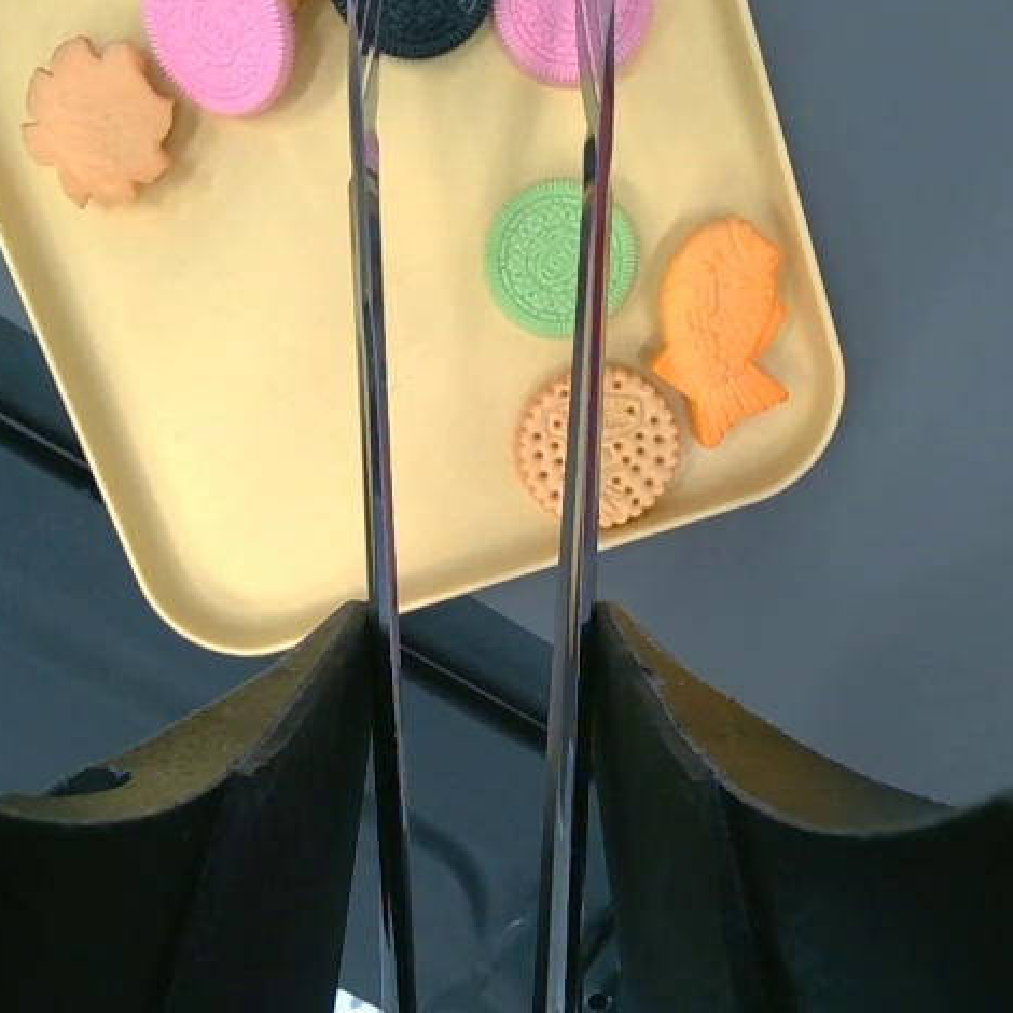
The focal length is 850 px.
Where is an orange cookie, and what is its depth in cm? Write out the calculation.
Position in the image: (102, 123)
Edges: (92, 200), (104, 49)
Span in pixels = √((104 - 92)² + (200 - 49)²) = 151 px
True span ≈ 4.0 cm
Distance from the camera = focal length · true span / span in pixels = 850 · 4.0 / 151 = 22.5 cm
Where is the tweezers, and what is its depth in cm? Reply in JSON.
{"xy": [361, 85], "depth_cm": 23.9}
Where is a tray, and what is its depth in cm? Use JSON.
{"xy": [192, 311], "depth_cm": 25.6}
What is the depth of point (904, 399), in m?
0.26
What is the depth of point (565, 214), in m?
0.24
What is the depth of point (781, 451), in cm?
25.4
